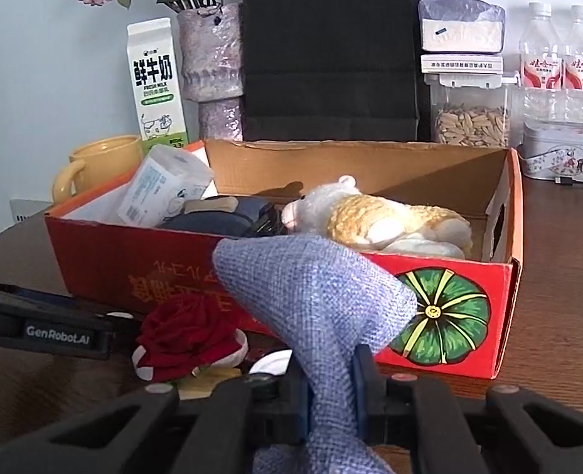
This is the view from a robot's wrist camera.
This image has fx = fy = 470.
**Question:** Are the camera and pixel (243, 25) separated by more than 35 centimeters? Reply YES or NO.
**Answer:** YES

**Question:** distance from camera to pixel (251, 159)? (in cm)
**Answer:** about 49.2 centimeters

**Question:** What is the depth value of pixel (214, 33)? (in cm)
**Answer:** about 64.3 centimeters

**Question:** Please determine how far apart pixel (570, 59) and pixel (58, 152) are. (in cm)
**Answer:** about 111.9 centimeters

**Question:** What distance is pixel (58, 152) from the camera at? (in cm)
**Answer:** about 107.6 centimeters

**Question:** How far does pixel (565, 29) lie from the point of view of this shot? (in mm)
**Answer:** about 514 millimeters

